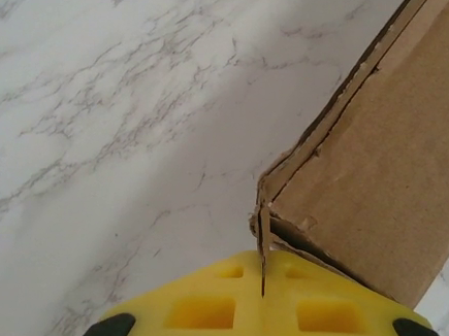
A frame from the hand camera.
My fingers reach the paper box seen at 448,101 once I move 2.2in to the right, 1.0in up and 1.9in forward.
